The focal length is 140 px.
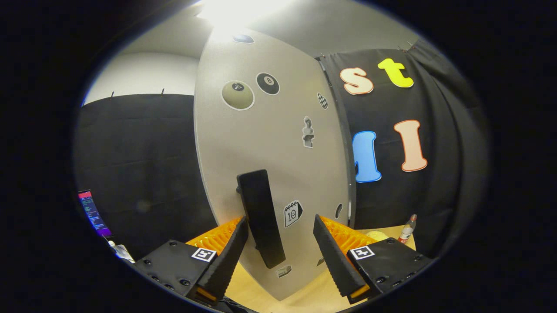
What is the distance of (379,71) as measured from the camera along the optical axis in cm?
55.7

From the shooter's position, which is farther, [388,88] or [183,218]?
[183,218]

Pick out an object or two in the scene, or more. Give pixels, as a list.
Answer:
- cabinet door [270, 143]
- wooden table [304, 296]
- long dark handle [261, 217]
- small pale container [122, 251]
- lit screen [92, 213]
- small bottle [407, 228]

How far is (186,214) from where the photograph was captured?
2.654ft

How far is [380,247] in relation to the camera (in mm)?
64

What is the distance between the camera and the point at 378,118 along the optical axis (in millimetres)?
641

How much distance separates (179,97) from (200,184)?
857 mm

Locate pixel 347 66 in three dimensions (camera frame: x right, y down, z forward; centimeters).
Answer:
(43.3, -74.0, 67.1)

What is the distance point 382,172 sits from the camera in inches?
25.78

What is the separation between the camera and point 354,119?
717 mm

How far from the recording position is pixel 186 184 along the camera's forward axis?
0.870m

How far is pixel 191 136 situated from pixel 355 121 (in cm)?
117.1

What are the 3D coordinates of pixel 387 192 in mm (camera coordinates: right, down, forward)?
(592, 196, 635)

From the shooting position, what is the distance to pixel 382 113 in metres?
0.622

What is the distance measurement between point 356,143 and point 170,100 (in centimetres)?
137.6

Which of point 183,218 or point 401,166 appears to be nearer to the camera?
point 401,166

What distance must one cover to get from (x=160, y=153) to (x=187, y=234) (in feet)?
2.297
